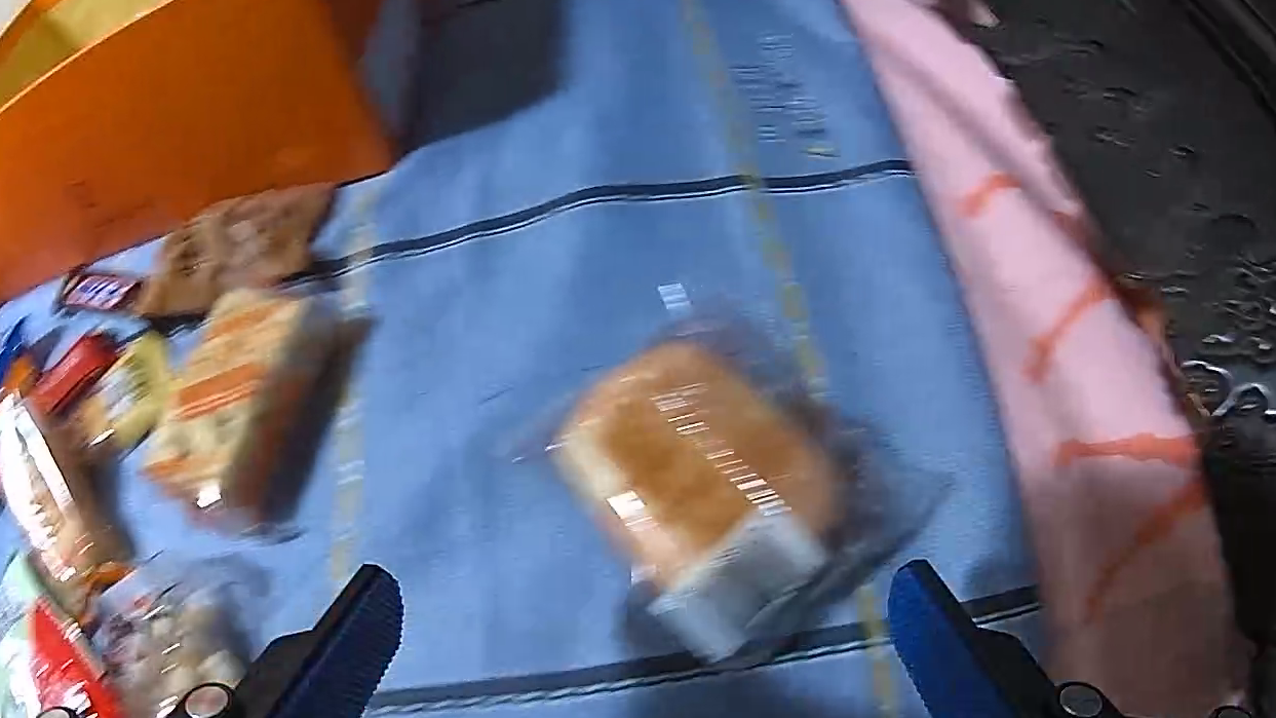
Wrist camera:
How much is the width of the wrapped brown bun at pixel (696, 475)?
6.3 centimetres
Where along the depth axis is the wrapped brown bun at pixel (696, 475), counting from the camera?
15.4 centimetres
